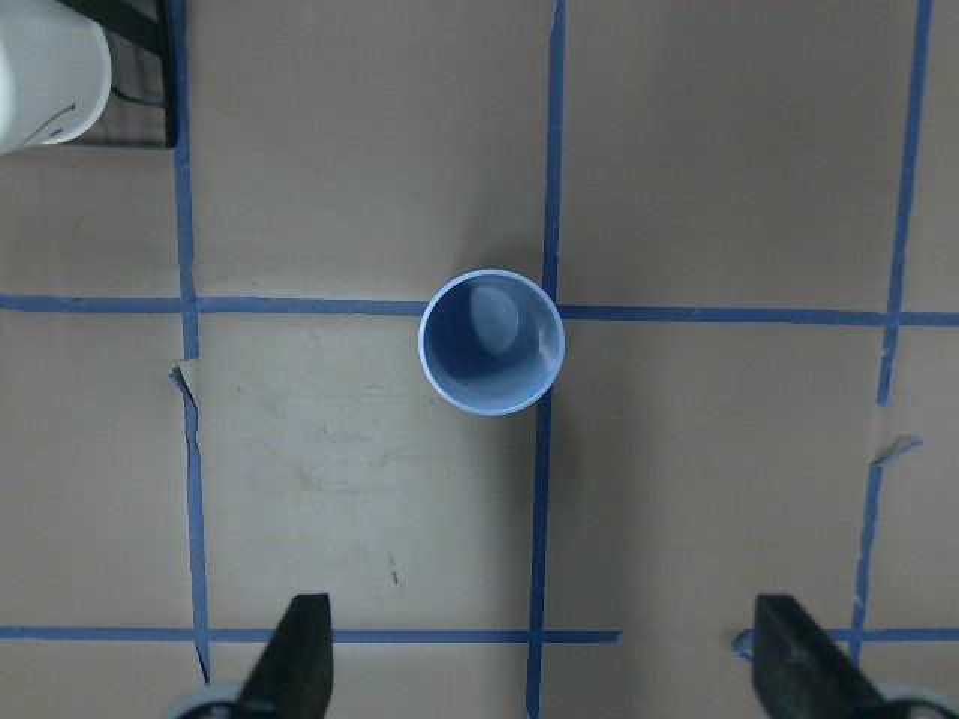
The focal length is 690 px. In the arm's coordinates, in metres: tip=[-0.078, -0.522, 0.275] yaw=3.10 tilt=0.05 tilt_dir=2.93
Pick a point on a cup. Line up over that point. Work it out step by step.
Cup: at (490, 328)
Spot straight below the gripper: (486, 412)
Error right in the image ~ 0.007 m
Error up in the image ~ 0.041 m
Image right, in the arm's axes = (cos(yaw), sin(yaw)) = (cos(3.10), sin(3.10)) = (-0.999, 0.042)
Image up, in the arm's axes = (-sin(yaw), cos(yaw)) = (-0.042, -0.999)
Move = error right * image right + error up * image up = 0.007 * (-0.999, 0.042) + 0.041 * (-0.042, -0.999) = (-0.009, -0.041) m
Target = tip + move = (-0.078, -0.522) + (-0.009, -0.041) = (-0.087, -0.563) m
Distance to move = sqrt((-0.009)**2 + (-0.041)**2) = 0.042 m
Lined up before the move (within 0.02 m)? 0.042 >= 0.02, so no
